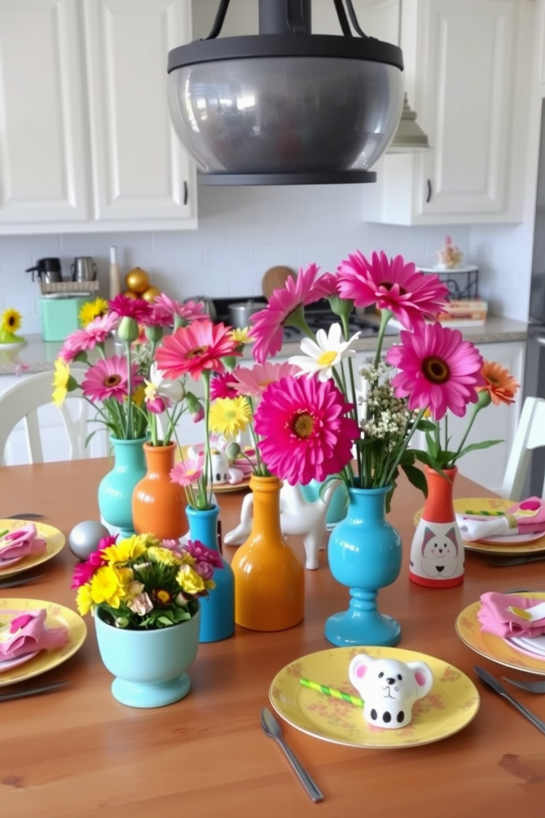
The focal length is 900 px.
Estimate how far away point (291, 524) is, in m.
1.45
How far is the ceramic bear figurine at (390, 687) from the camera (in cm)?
105.3
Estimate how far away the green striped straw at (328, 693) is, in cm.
110.3
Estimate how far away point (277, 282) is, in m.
3.75
